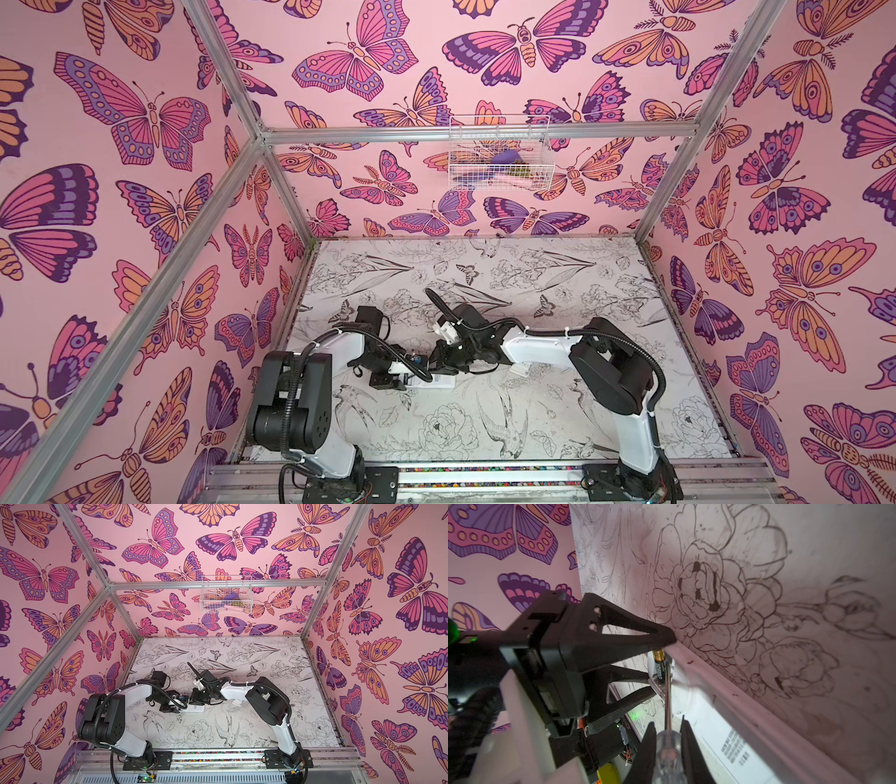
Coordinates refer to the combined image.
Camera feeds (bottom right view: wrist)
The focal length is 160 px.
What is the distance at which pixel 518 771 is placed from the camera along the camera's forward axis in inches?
2.53

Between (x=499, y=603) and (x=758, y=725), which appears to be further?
(x=499, y=603)

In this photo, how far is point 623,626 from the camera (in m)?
0.139

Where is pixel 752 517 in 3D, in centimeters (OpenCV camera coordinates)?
(4.1, -5.6, 7.7)

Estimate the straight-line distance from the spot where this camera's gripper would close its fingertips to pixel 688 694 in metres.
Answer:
0.050

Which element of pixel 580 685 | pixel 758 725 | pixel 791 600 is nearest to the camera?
pixel 791 600

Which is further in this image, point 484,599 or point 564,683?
point 484,599

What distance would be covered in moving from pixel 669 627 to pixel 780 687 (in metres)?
0.090

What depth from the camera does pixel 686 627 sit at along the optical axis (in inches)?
5.11

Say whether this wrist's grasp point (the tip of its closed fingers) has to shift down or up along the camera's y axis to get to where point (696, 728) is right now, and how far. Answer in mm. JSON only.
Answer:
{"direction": "down", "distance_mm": 24}

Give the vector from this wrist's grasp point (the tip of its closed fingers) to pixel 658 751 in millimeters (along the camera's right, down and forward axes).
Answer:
(-3, -4, -24)

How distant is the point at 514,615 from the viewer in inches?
15.14

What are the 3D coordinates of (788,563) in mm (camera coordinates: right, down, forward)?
(54, -32, 70)

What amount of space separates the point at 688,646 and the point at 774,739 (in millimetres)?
78

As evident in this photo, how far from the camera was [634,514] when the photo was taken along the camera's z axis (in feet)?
0.495

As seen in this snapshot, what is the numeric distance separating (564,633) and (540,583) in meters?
0.412

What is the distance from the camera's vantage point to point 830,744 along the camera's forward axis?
0.239 feet

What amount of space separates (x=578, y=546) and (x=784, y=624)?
1.286 feet

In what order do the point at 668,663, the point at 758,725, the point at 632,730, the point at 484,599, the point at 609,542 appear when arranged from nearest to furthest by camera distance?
the point at 758,725
the point at 668,663
the point at 609,542
the point at 632,730
the point at 484,599

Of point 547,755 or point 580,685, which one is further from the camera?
point 580,685

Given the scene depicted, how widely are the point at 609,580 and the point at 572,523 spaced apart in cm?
18.9

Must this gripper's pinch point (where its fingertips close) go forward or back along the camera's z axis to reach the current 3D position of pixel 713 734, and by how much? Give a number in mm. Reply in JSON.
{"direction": "forward", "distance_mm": 30}

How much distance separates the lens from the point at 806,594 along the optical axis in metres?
0.068

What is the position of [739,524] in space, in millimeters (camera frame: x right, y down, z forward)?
(37, -56, 82)

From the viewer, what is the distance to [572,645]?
88 mm

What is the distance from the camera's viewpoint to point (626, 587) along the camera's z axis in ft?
0.646

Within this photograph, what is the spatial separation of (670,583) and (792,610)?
8.8 centimetres
